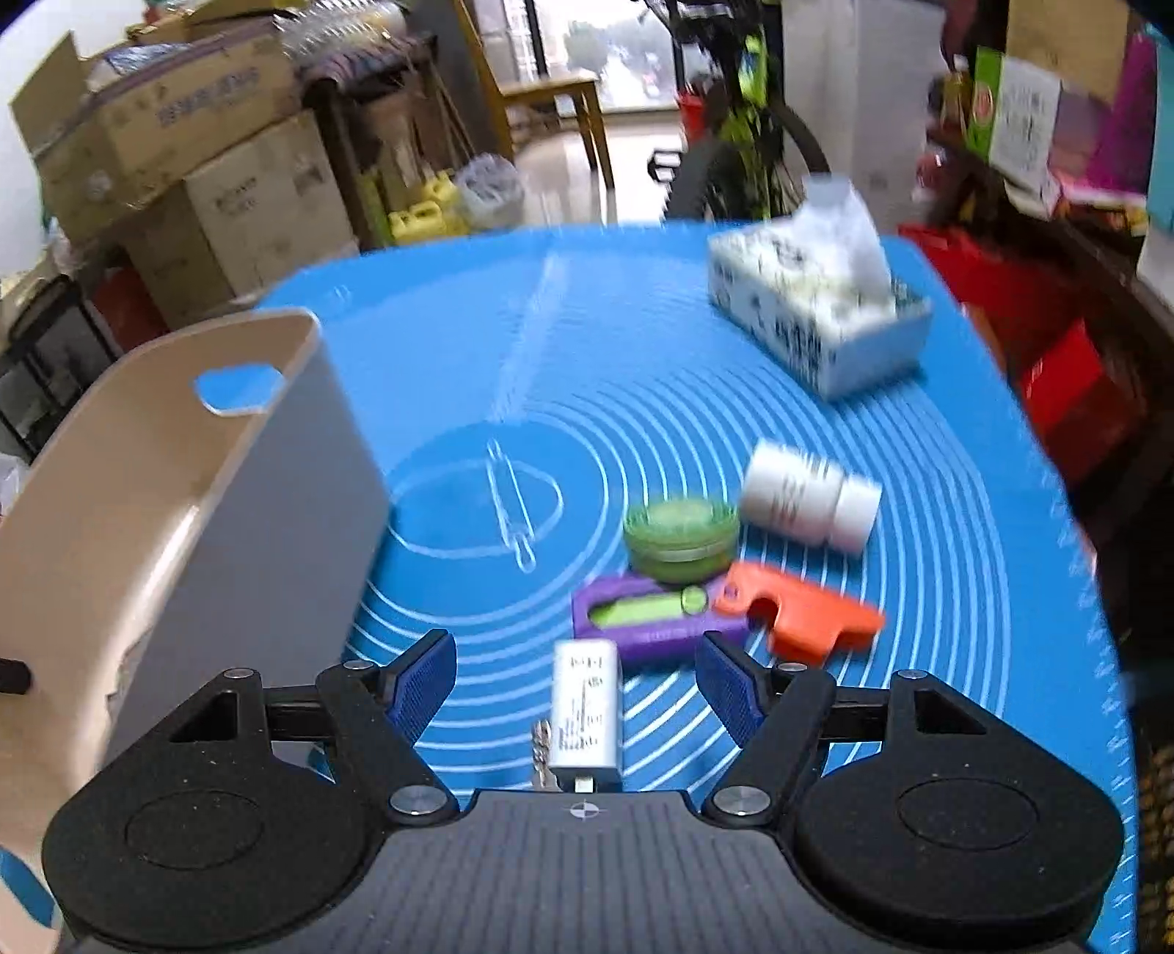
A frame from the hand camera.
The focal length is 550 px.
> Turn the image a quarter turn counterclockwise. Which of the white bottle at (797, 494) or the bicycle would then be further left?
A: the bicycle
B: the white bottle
A: the bicycle
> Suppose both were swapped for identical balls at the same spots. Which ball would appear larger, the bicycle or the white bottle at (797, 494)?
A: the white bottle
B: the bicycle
A: the white bottle
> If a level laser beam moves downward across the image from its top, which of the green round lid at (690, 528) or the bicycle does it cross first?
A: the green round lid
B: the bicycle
B: the bicycle
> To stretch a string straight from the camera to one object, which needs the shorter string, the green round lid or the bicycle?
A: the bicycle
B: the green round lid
B: the green round lid
